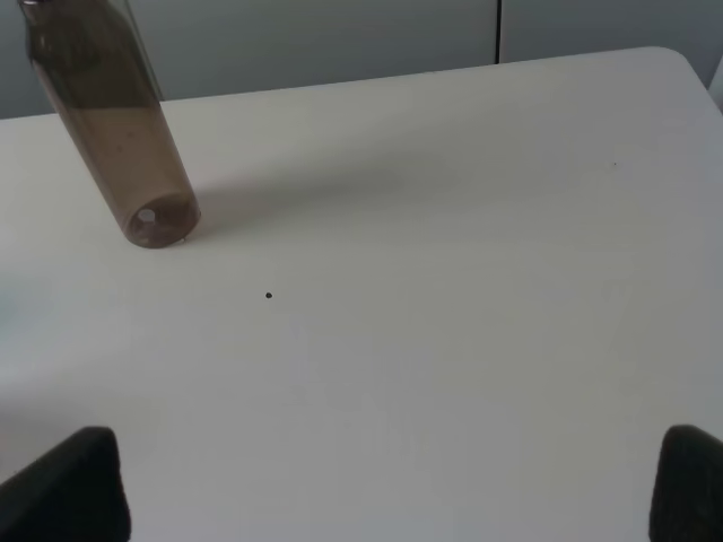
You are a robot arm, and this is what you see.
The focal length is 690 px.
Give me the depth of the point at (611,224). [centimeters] approx. 52.5 centimeters
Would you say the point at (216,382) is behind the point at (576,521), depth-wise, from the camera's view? yes
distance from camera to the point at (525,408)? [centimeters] approx. 42.1 centimeters
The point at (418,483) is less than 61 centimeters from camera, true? yes
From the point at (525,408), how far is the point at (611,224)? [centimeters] approx. 18.2 centimeters
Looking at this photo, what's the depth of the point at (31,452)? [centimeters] approx. 43.0 centimeters
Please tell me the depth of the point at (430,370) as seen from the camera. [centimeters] approx. 44.5 centimeters
